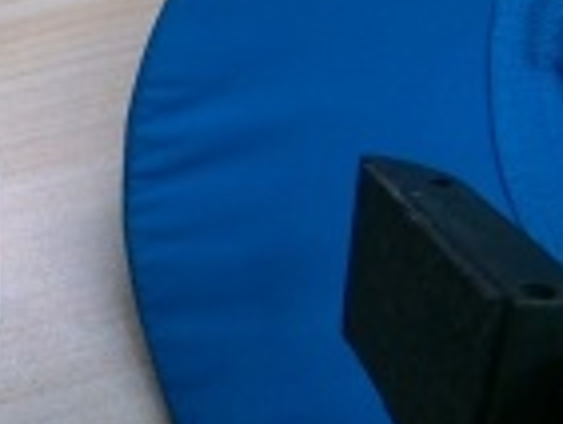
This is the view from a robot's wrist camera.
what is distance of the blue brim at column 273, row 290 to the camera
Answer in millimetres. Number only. 142
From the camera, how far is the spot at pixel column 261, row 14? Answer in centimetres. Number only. 14.4
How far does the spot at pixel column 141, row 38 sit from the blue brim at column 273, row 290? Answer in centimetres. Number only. 6.4
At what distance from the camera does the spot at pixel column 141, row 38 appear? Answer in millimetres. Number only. 175
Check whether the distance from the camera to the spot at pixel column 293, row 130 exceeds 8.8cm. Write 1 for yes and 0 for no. 1
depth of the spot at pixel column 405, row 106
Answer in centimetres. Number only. 15.8
